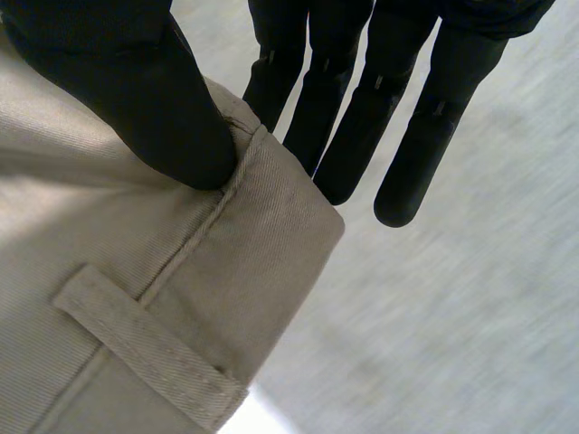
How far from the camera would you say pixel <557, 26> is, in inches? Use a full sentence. Pixel <557, 26> is at a depth of 19.6 inches.
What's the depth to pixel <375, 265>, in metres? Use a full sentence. The distance between the lens and pixel <375, 265> is 0.532 metres.
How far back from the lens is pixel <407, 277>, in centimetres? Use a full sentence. Pixel <407, 277> has a depth from the camera of 51.8 centimetres.
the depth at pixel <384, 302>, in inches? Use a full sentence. Pixel <384, 302> appears at a camera distance of 20.6 inches.
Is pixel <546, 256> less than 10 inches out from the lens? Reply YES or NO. NO
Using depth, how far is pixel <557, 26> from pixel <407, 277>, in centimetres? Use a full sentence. The segment joining pixel <557, 26> and pixel <407, 277> has a length of 41.1 centimetres.
